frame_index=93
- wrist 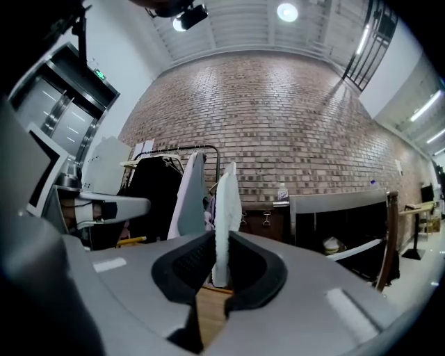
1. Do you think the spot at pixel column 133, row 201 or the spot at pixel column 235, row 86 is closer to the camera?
spot at pixel column 133, row 201
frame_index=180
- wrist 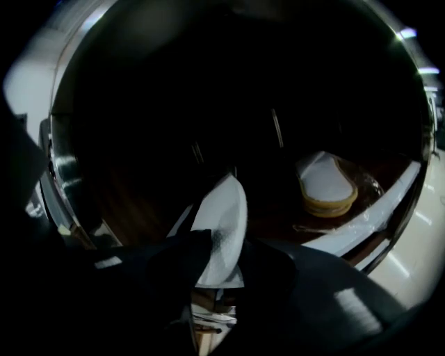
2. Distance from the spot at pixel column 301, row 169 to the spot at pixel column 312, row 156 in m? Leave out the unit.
0.05
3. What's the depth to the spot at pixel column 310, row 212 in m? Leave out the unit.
0.11
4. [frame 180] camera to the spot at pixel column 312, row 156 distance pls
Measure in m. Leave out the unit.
0.18
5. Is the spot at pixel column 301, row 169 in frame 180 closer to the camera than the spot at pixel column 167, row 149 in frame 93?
yes
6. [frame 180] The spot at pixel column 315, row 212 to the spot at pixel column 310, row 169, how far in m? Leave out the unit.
0.09
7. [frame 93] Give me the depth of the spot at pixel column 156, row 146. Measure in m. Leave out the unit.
1.29
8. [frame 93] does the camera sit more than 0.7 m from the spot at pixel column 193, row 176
no
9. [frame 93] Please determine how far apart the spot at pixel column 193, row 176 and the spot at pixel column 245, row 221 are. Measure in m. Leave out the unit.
0.34
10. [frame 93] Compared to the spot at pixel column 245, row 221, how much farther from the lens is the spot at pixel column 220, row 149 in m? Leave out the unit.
0.63
